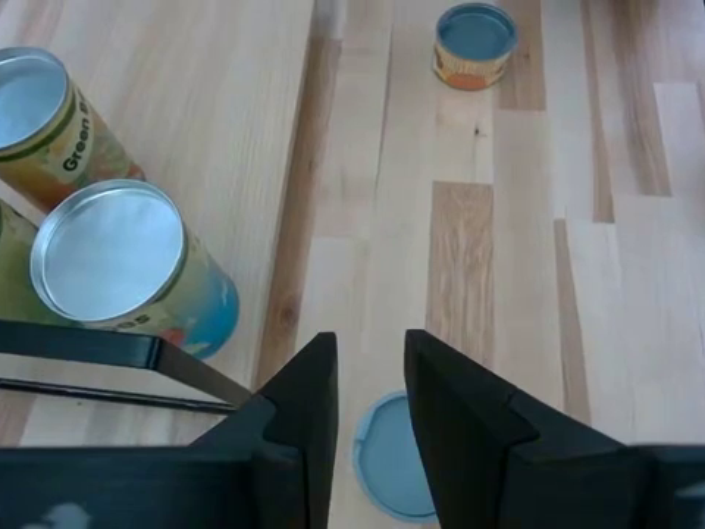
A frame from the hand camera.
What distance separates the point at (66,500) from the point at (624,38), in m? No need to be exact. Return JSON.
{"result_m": 0.52}
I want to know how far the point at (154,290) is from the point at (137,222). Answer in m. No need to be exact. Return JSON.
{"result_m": 0.04}
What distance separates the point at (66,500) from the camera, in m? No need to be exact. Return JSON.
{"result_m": 0.04}
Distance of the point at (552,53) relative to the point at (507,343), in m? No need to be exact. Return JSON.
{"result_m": 0.27}
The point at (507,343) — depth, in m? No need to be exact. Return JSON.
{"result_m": 0.33}
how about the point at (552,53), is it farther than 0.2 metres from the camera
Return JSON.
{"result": true}
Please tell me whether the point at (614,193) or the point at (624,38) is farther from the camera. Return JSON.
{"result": "point at (624,38)"}
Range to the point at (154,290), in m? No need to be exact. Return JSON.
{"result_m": 0.20}
